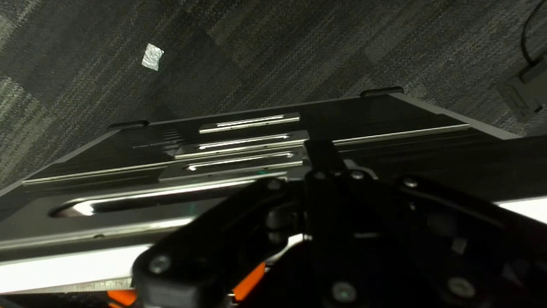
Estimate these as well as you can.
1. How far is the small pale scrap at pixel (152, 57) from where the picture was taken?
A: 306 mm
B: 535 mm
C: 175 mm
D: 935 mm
D
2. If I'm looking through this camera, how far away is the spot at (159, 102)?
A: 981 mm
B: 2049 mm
A
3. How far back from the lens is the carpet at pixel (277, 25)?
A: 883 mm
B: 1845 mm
A
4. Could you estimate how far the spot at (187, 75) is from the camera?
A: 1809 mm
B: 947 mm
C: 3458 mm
B
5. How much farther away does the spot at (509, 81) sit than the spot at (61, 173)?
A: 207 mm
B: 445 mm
B
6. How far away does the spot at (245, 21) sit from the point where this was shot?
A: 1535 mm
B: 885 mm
B
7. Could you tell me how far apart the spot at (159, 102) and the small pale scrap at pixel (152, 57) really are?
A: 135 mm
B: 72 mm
A
